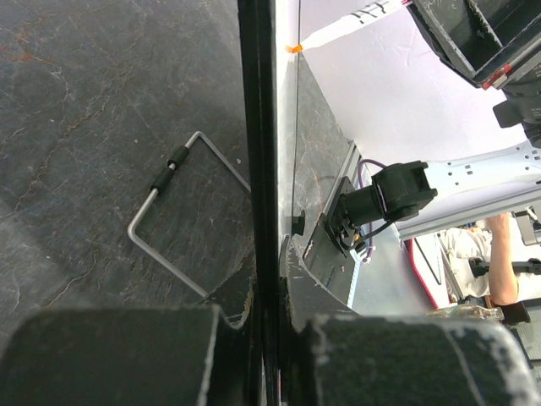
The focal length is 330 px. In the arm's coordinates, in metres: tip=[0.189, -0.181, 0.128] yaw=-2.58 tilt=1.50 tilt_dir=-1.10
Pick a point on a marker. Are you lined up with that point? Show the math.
Marker: at (365, 20)
Spot straight below the gripper: (120, 302)
Gap right in the picture ≈ 0.012 m
Gap up in the picture ≈ 0.136 m
Picture right, in the arm's axes = (cos(yaw), sin(yaw)) = (cos(-2.58), sin(-2.58)) = (-0.846, -0.533)
Picture up, in the arm's axes = (-sin(yaw), cos(yaw)) = (0.533, -0.846)
Move = gap right × picture right + gap up × picture up = 0.012 × (-0.846, -0.533) + 0.136 × (0.533, -0.846) = (0.062, -0.121) m
New position = tip + move = (0.189, -0.181) + (0.062, -0.121) = (0.251, -0.302) m
Distance to move = √(0.062² + (-0.121)²) = 0.136 m
Lined up (within 0.02 m)? 0.136 ≥ 0.02, so no
